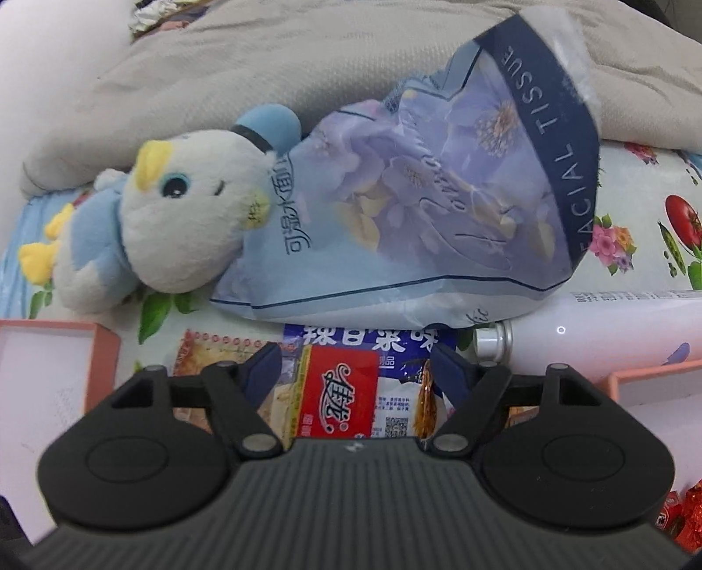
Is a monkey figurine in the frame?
No

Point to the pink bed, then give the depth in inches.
Not visible

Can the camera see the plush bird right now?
Yes

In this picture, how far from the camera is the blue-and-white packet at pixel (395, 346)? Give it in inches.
7.1

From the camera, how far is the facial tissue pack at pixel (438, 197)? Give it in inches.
5.5

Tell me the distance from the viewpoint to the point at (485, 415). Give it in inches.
2.6

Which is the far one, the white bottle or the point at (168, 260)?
point at (168, 260)

